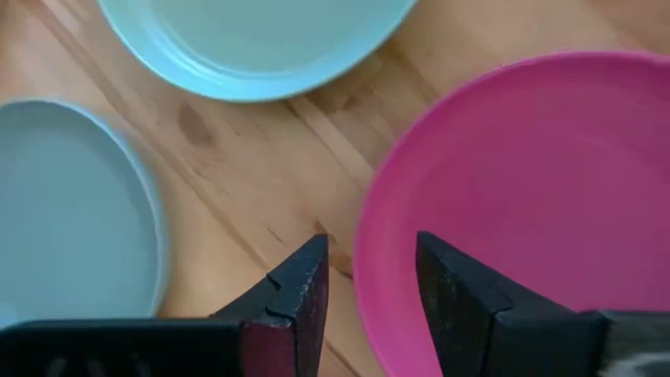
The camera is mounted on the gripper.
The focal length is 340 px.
The camera depth at the spot at (592, 88) is 16.3 cm.
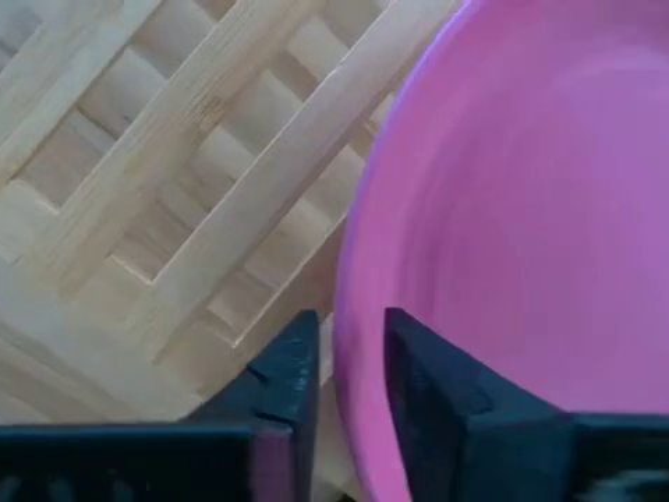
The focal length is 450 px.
The camera depth at the spot at (605, 428) is 3.9 cm.
